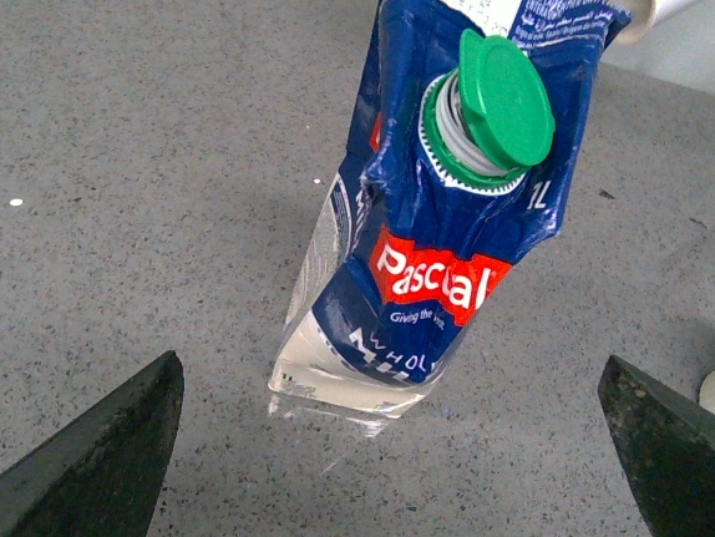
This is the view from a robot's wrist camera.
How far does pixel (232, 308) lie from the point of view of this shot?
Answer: 11.1 in
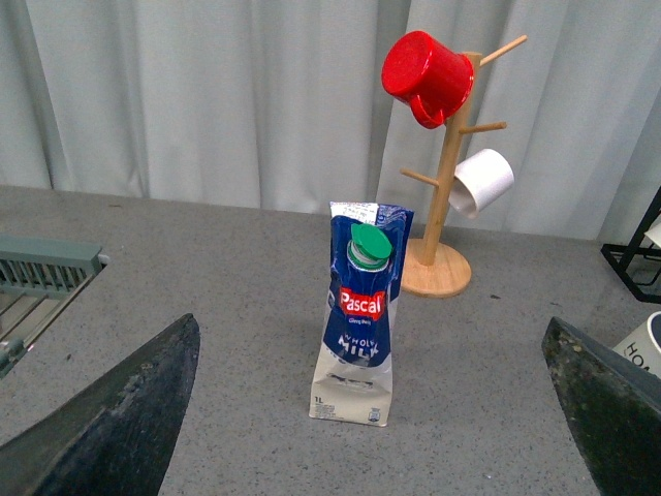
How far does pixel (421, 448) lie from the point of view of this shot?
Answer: 14.8 in
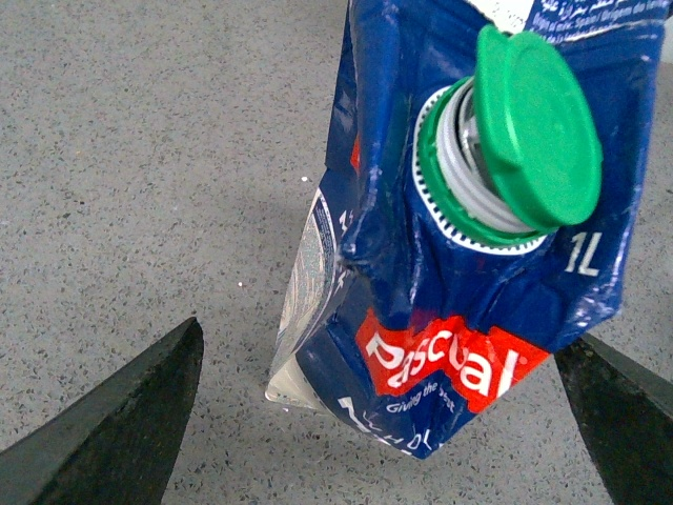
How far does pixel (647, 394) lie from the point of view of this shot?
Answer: 3.0 in
